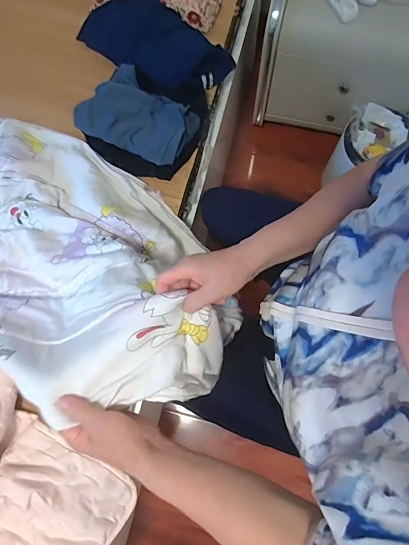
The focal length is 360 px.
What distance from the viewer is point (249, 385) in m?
0.583

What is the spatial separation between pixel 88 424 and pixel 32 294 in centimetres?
35.0

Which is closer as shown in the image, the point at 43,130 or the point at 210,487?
the point at 210,487

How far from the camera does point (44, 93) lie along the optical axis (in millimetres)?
883

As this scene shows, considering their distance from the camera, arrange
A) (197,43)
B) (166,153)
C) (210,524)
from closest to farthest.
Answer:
(210,524) < (166,153) < (197,43)

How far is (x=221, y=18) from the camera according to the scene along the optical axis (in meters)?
0.882

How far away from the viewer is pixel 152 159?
2.556ft

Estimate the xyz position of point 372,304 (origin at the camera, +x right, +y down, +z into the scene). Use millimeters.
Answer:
(148, 27, 315)

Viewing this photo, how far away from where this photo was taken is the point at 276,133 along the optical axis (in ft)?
4.085

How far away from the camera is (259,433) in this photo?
1.923ft

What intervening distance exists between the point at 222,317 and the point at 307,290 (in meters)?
0.167

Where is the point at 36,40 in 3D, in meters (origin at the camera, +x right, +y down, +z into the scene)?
(-0.434, -0.600, 0.904)

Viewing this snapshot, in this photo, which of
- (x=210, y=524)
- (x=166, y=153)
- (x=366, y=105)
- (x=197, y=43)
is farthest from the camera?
(x=366, y=105)

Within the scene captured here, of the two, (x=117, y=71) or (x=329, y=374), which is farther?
(x=117, y=71)

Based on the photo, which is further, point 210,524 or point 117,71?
point 117,71

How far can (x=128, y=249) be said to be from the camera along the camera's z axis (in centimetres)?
62.3

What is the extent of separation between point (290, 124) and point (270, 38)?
35.4 centimetres

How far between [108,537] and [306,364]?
56.5 centimetres

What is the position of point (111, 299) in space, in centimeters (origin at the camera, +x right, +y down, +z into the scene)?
(-12.7, 3.6, 49.7)

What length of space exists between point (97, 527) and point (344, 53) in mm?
1180

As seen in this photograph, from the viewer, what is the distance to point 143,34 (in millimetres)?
851

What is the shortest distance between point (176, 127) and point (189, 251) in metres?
0.278

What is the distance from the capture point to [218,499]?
0.400 metres
